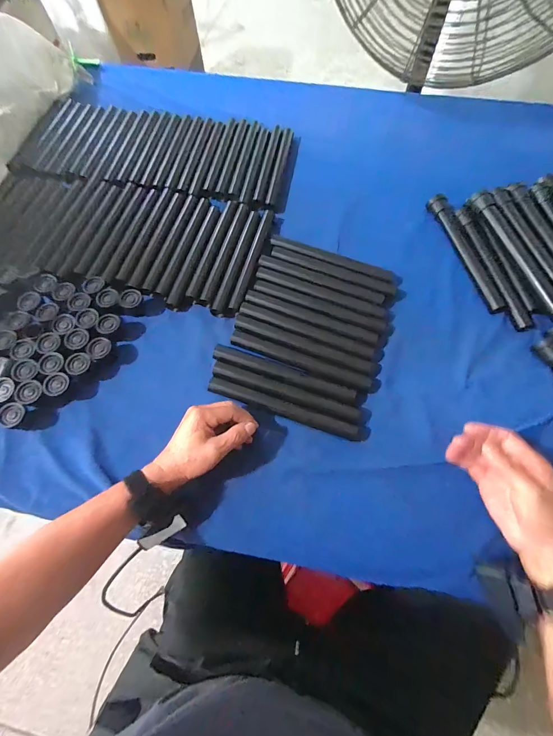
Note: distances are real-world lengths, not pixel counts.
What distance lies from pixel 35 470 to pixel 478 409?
2.103ft

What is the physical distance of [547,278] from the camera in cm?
53.1

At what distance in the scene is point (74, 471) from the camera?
0.455 m

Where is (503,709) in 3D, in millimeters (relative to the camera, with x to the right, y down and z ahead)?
(620, 932, 888)

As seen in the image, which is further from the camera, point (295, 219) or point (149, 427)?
point (295, 219)

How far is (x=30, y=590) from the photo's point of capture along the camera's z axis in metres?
0.305

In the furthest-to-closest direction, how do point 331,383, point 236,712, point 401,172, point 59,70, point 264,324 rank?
point 59,70 → point 401,172 → point 264,324 → point 331,383 → point 236,712

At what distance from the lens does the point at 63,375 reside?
18.88 inches

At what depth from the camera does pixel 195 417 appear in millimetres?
403

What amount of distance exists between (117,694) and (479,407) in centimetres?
64.2

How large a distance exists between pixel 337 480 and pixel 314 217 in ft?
1.617

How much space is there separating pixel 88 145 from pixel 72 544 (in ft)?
2.606

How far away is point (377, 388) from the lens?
49.5 cm

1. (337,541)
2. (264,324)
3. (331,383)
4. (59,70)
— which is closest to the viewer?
(337,541)

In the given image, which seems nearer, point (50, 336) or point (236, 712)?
point (236, 712)

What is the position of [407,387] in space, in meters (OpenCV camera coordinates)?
(0.199, 0.030, 0.495)

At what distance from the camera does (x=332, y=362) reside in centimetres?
50.5

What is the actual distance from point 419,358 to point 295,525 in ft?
1.020

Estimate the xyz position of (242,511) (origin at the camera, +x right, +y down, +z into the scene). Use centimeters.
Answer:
(-4.6, 19.1, 43.5)

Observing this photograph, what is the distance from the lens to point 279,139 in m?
0.704

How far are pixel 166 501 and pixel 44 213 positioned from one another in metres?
0.594

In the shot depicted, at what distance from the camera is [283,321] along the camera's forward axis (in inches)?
21.17

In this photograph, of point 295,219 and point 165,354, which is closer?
point 165,354
